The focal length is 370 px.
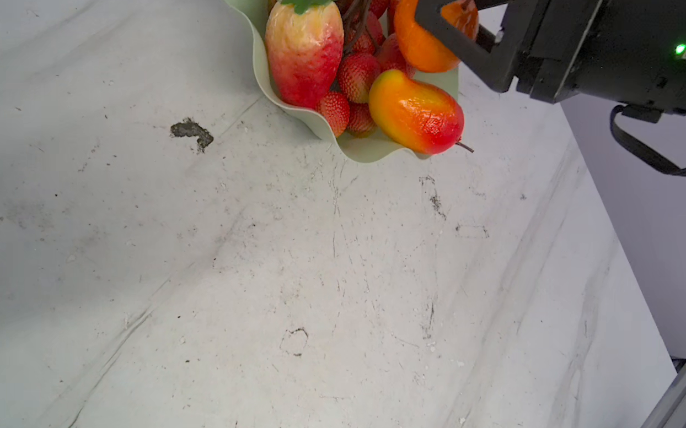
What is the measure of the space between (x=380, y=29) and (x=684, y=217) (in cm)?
55.1

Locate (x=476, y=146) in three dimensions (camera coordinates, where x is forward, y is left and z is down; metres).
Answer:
(0.480, -0.157, -0.073)

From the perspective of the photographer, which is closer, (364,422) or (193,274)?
(193,274)

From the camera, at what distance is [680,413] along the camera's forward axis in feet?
1.80

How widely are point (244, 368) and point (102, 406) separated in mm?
89

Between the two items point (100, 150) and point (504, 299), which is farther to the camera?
point (504, 299)

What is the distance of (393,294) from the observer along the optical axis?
0.34 meters

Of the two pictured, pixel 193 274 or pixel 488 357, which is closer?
pixel 193 274

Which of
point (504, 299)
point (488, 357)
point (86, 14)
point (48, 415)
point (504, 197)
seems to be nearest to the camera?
point (48, 415)

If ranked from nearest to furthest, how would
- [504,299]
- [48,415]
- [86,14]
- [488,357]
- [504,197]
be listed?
[48,415] → [86,14] → [488,357] → [504,299] → [504,197]

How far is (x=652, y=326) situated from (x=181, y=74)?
0.69m

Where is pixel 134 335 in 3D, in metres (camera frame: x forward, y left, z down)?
(0.216, 0.132, 0.072)

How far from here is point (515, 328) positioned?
419mm

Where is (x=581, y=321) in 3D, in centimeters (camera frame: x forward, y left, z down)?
(49.0, -29.1, 12.8)

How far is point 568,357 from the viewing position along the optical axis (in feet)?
1.49

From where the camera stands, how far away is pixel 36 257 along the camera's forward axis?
200 mm

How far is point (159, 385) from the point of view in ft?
0.71

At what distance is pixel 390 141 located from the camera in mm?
315

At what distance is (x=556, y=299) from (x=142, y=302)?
18.08 inches

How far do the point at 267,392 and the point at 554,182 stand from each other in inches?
18.91

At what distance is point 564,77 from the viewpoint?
0.22 m

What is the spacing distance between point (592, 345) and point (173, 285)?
0.50m

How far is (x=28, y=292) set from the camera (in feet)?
0.63
